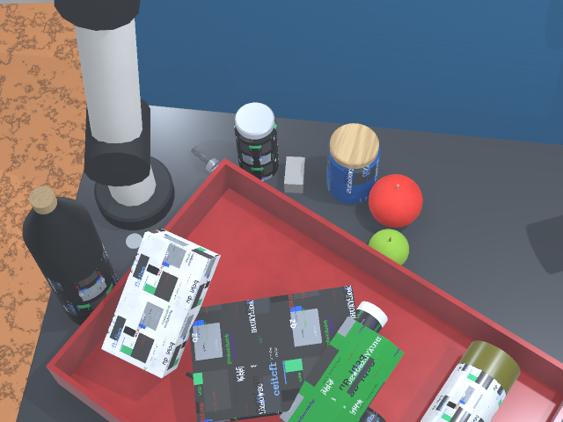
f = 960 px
From the camera's point of view, is the jar at [353, 163] more than 0.7 meters away? Write 1 for yes and 0 for no.
1
What's the distance to the bolt at [205, 159] from the camera position? I need it in m. Tell me briefly.
The depth is 1.51 meters.
What distance is the coin at [134, 241] from the camera at? I need it in m. Tell me briefly.
1.46 meters from the camera.
Compute the norm of the vector from the bolt at [205, 159] to the jar at [353, 163]. I need it in m. Tell me briefly.
Close to 0.26 meters.
Estimate how far from the lens the block at [294, 174] is. I need it in m. Tell me briefly.
It's roughly 1.48 meters from the lens.
Has the point at [276, 37] got more than 1 meter of space between it and the camera? Write 1 for yes and 0 for no.
1
